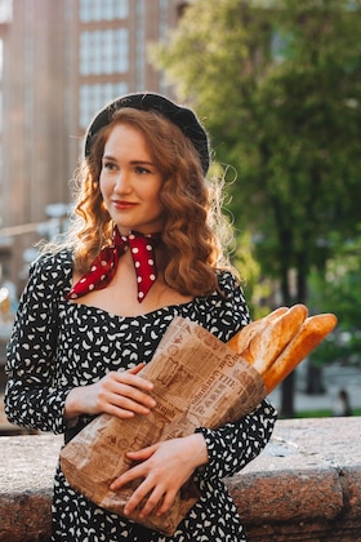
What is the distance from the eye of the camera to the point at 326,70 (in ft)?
81.6

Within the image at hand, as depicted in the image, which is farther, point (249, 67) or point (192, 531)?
point (249, 67)

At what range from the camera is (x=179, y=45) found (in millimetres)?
26592

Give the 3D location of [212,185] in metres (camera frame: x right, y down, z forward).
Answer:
(0.09, -0.25, 2.79)

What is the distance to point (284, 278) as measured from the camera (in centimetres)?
2697

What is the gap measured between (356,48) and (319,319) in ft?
78.6

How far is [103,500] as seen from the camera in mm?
2276

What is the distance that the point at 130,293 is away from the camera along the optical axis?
258 cm

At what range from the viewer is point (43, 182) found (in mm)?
69449

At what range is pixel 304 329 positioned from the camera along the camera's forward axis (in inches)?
98.2

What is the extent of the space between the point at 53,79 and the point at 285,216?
46799 millimetres

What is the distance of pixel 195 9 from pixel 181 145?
2546 cm

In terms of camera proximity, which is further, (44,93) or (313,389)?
(44,93)

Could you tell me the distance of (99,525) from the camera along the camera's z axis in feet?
7.80

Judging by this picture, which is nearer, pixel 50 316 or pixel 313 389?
pixel 50 316

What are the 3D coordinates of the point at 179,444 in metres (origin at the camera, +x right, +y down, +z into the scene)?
(0.00, 0.43, 2.32)

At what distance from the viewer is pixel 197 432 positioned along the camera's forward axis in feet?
7.75

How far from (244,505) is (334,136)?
23413mm

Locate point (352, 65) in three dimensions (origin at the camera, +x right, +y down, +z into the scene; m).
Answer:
(4.58, -5.48, 25.31)

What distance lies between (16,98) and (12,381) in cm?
7145

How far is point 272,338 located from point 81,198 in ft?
2.49

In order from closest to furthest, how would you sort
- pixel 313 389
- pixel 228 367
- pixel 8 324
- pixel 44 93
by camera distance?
pixel 228 367, pixel 8 324, pixel 313 389, pixel 44 93

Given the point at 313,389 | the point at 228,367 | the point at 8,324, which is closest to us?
the point at 228,367
